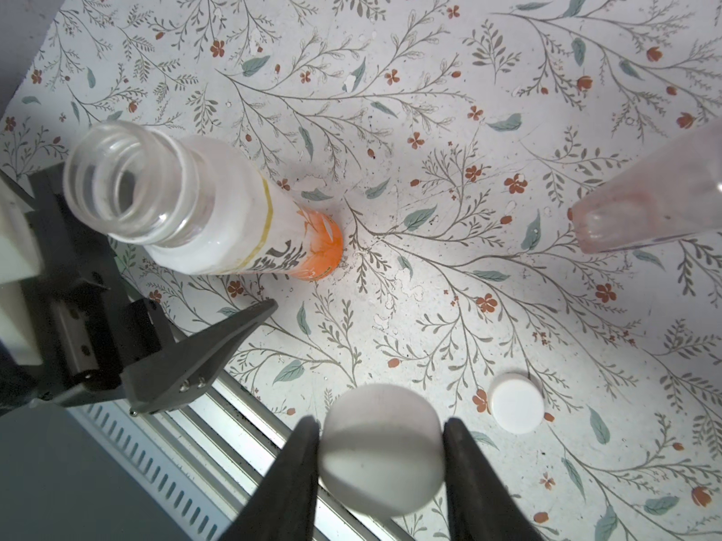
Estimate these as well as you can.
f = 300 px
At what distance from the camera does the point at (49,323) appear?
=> 0.163 metres
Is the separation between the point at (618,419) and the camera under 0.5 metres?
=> yes
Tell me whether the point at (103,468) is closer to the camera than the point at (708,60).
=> no
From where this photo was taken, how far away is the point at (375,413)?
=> 0.084 metres
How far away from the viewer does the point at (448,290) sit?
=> 0.252 metres
